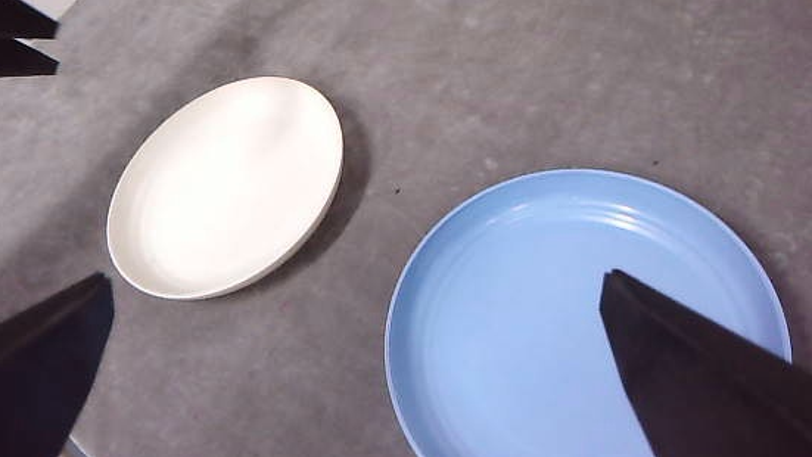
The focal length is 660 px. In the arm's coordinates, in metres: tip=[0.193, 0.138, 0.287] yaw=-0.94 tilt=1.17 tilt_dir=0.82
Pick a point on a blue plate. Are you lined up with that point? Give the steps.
Blue plate: pixel (588, 329)
Where the gripper would land if lowered vertically: below the image
Offset right in the image: about 0.027 m
Offset up in the image: about 0.110 m
Image right, in the arm's axes = (cos(yaw), sin(yaw)) = (cos(-0.94), sin(-0.94)) = (0.590, -0.808)
Image up, in the arm's axes = (-sin(yaw), cos(yaw)) = (0.808, 0.590)
Move = offset right * image right + offset up * image up = 0.027 * (0.590, -0.808) + 0.110 * (0.808, 0.590) = (0.105, 0.043) m
New position = tip + move = (0.193, 0.138) + (0.105, 0.043) = (0.298, 0.181) m
Length of the move = sqrt(0.105^2 + 0.043^2) = 0.113 m
Lined up (within 0.02 m)? 0.113 >= 0.02, so no
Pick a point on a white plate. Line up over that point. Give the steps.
White plate: pixel (229, 185)
Where the gripper would land if lowered vertically: below the image
Offset right in the image: about -0.213 m
Offset up in the image: about 0.272 m
Image right, in the arm's axes = (cos(yaw), sin(yaw)) = (cos(-0.94), sin(-0.94)) = (0.590, -0.808)
Image up, in the arm's axes = (-sin(yaw), cos(yaw)) = (0.808, 0.590)
Move = offset right * image right + offset up * image up = -0.213 * (0.590, -0.808) + 0.272 * (0.808, 0.590) = (0.094, 0.333) m
New position = tip + move = (0.193, 0.138) + (0.094, 0.333) = (0.287, 0.471) m
Length of the move = sqrt(0.094^2 + 0.333^2) = 0.346 m
Lined up before the move (within 0.02 m)? 0.346 >= 0.02, so no
